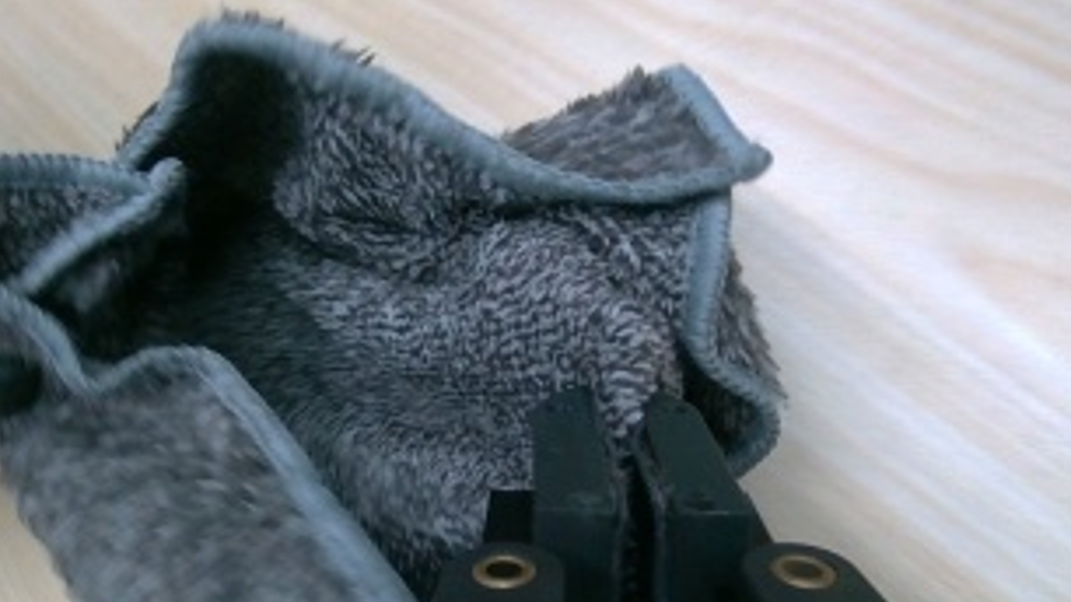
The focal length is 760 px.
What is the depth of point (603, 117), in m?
0.15
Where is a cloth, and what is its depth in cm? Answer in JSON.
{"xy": [302, 292], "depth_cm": 15.2}
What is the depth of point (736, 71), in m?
0.18
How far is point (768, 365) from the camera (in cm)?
12.7
